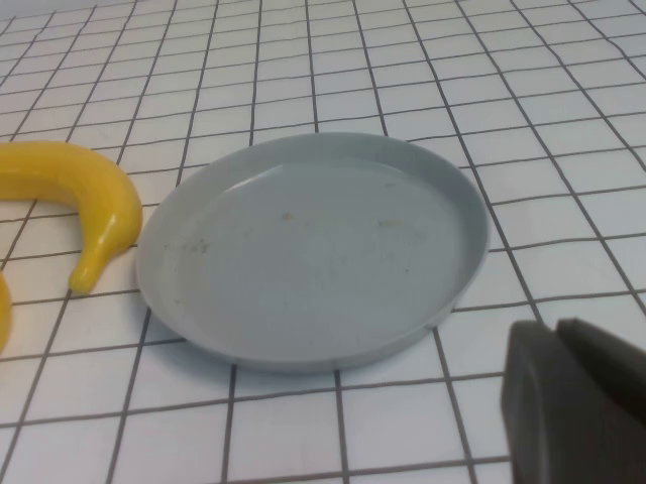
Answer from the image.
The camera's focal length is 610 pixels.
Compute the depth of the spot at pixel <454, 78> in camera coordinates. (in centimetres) 47.6cm
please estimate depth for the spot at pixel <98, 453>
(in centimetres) 26.5cm
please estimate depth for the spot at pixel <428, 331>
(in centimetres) 28.4cm
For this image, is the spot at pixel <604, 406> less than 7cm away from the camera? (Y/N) N
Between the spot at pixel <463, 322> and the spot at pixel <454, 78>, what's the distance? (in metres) 0.250m
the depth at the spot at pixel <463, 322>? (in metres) 0.295m
